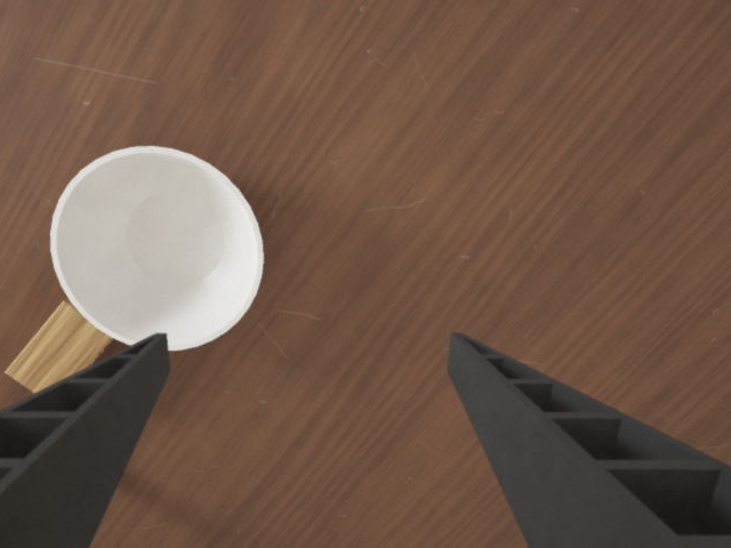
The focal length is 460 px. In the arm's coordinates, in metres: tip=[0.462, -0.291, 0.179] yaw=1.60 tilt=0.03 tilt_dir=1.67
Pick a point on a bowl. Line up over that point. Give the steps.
Bowl: at (157, 247)
Where the gripper would land: (301, 244)
Error right in the image: about -0.087 m
Error up in the image: about 0.000 m
Image right, in the arm's axes = (cos(yaw), sin(yaw)) = (cos(1.60), sin(1.60)) = (-0.029, 1.000)
Image up, in the arm's axes = (-sin(yaw), cos(yaw)) = (-1.000, -0.029)
Move = error right * image right + error up * image up = -0.087 * (-0.029, 1.000) + 0.000 * (-1.000, -0.029) = (0.003, -0.087) m
Goal = tip + move = (0.462, -0.291) + (0.003, -0.087) = (0.465, -0.378) m
Length of the move = sqrt(0.003^2 + (-0.087)^2) = 0.087 m
Already lined up (within 0.02 m)? 0.087 >= 0.02, so no
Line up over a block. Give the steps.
Block: at (58, 349)
Where the gripper would land: (301, 244)
Error right in the image: about -0.139 m
Error up in the image: about -0.054 m
Image right, in the arm's axes = (cos(yaw), sin(yaw)) = (cos(1.60), sin(1.60)) = (-0.029, 1.000)
Image up, in the arm's axes = (-sin(yaw), cos(yaw)) = (-1.000, -0.029)
Move = error right * image right + error up * image up = -0.139 * (-0.029, 1.000) + (-0.054) * (-1.000, -0.029) = (0.058, -0.137) m
Goal = tip + move = (0.462, -0.291) + (0.058, -0.137) = (0.520, -0.428) m
Length of the move = sqrt(0.058^2 + (-0.137)^2) = 0.149 m
Already lined up (within 0.02 m)? 0.149 >= 0.02, so no
